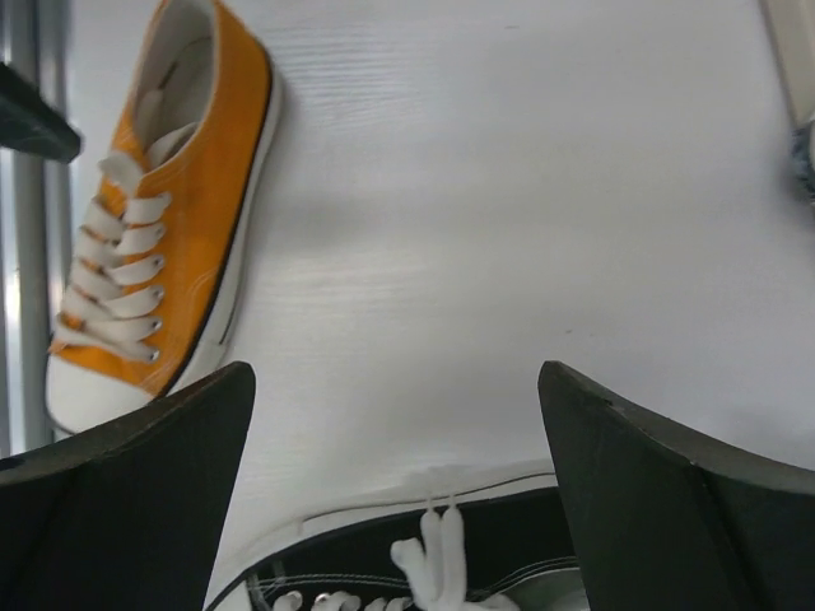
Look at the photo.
<question>With axes x right, y down, z forward, give the vector in cm that goes from the camera to the orange shoe.</question>
<answer>(-13.9, 0.8, 26.0)</answer>
